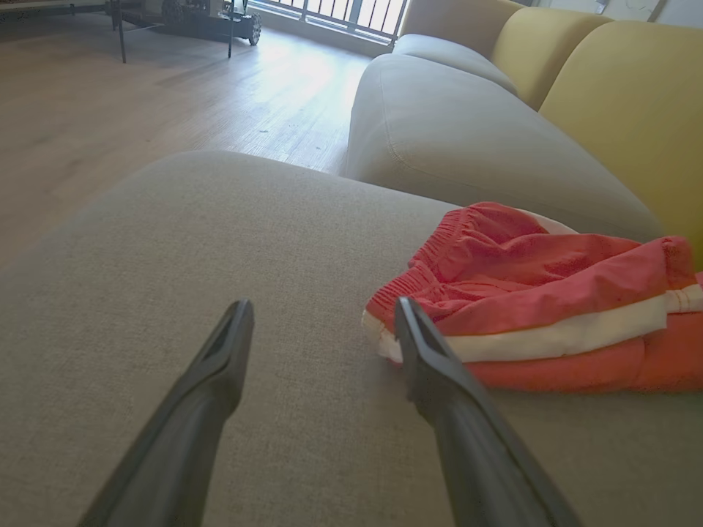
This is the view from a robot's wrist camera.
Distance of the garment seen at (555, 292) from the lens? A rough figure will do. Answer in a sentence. The estimated depth of the garment seen at (555, 292) from the camera is 23 centimeters.
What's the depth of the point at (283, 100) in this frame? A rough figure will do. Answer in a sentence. Along the camera's viewing axis, the point at (283, 100) is 157 centimeters out.
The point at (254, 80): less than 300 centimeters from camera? yes
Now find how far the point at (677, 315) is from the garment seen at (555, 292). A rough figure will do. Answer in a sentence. The 3D distance between the garment seen at (555, 292) and the point at (677, 315) comes to 10 centimeters.
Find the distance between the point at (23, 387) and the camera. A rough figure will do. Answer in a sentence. The point at (23, 387) appears at a camera distance of 16 centimeters.
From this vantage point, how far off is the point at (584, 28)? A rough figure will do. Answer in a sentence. Measured from the camera, the point at (584, 28) is 131 centimeters away.
